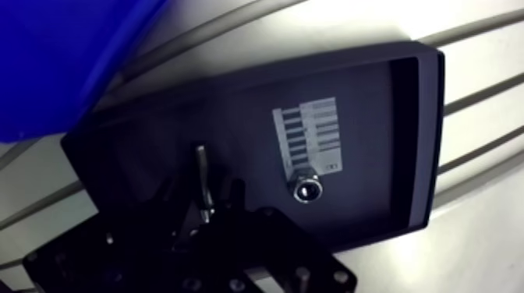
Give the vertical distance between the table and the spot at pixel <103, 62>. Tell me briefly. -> Its height is 3.5 cm.
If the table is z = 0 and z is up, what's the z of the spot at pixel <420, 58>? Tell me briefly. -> It's 2.7 cm up.
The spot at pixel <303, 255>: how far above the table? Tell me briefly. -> It's 8.7 cm up.
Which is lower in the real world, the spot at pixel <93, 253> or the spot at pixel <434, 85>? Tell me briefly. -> It's the spot at pixel <434, 85>.
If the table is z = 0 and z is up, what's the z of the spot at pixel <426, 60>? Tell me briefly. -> It's 2.7 cm up.
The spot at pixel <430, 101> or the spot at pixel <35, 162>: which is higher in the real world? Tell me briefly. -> The spot at pixel <430, 101> is higher.
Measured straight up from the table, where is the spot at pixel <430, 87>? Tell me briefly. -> It's 2.6 cm up.
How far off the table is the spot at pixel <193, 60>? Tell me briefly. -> It's 0.0 cm up.
